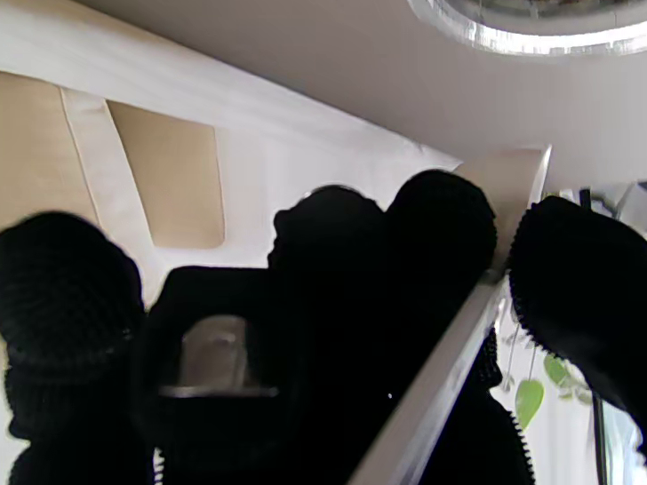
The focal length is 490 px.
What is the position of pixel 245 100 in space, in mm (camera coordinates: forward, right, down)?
(451, -73, -133)

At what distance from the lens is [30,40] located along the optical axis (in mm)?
327

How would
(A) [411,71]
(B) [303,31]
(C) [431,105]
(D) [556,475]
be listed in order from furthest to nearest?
(D) [556,475], (C) [431,105], (A) [411,71], (B) [303,31]

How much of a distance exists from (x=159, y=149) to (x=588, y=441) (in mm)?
821

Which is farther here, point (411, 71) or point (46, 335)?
point (411, 71)

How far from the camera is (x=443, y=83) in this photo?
0.47 m

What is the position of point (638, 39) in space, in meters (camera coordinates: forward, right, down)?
(0.155, 0.097, -0.063)

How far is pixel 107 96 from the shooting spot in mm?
359

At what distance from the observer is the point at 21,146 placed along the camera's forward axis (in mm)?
331

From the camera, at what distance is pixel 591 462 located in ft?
2.70

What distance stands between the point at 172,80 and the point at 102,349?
0.38m

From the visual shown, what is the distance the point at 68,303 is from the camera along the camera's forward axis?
0.200 ft

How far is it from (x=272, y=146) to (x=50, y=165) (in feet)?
0.66

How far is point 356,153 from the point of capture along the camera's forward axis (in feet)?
1.82

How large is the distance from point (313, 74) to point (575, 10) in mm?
328

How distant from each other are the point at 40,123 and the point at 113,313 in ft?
1.12

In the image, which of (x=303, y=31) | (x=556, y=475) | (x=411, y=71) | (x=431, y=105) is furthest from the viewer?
(x=556, y=475)

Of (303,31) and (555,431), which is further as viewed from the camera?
(555,431)

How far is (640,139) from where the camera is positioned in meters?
0.59

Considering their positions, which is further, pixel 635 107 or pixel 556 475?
pixel 556 475

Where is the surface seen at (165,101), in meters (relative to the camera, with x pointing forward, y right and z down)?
(0.393, -0.130, -0.116)

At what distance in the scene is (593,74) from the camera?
442 mm
